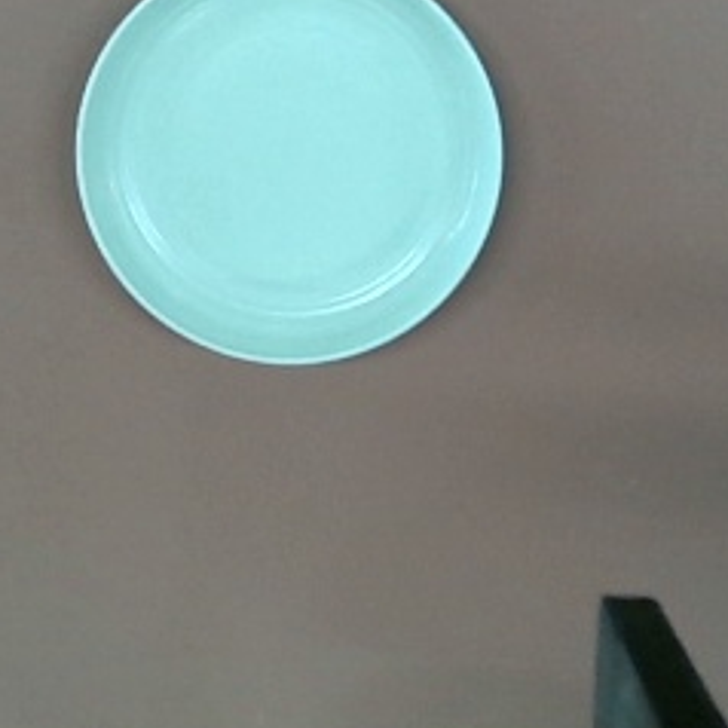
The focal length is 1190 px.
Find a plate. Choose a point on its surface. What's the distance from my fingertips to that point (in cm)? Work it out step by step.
Where the fingertips would meet: pixel (260, 622), depth ≈ 16.4 cm
Plate: pixel (286, 117), depth ≈ 56.7 cm
Ahead = object depth - fingertip depth = 56.7 - 16.4 = 40.3 cm
Right of the fingertips ≈ -1.4 cm
Down from the fingertips ≈ -9.5 cm
Total distance = √(ahead² + right² + down²) = √(40.3² + (-1.4)² + (-9.5)²) = 41.4 cm
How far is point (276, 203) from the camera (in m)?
0.58
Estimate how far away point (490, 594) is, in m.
0.62
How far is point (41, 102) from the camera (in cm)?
57.5
